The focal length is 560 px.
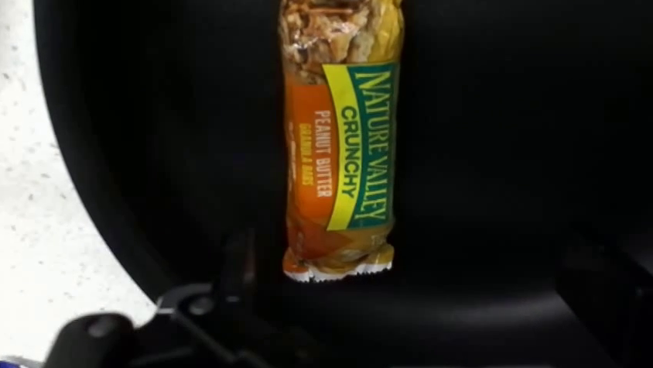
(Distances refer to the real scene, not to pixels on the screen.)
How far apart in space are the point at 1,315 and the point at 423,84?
231 mm

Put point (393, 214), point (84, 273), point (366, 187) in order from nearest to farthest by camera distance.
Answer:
point (366, 187), point (393, 214), point (84, 273)

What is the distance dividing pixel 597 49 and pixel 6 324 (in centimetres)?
29.3

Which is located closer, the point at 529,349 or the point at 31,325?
the point at 529,349

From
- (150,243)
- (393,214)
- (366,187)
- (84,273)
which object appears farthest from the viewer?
(84,273)

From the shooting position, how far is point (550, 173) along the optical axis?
23.4cm

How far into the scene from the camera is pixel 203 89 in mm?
207

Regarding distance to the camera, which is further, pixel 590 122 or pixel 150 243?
pixel 590 122

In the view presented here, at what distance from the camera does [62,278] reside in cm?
26.3

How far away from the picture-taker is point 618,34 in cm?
20.9

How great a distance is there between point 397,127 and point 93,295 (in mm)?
167

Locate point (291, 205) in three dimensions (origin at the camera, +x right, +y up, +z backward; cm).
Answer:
(-1.4, -0.8, -21.8)

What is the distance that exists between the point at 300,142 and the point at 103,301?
0.14 m

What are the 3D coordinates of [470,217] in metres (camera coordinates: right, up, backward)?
(0.061, -0.014, -0.243)

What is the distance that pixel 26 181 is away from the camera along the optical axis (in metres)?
0.24

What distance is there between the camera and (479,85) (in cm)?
21.7

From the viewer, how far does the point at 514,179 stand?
23.5 cm

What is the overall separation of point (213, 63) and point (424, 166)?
0.305 feet

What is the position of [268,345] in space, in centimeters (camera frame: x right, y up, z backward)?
(-1.0, -2.7, -9.4)

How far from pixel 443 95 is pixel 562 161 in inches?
2.27

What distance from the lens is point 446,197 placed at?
239 millimetres

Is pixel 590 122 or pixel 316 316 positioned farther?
pixel 316 316

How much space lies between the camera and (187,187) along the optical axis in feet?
0.71
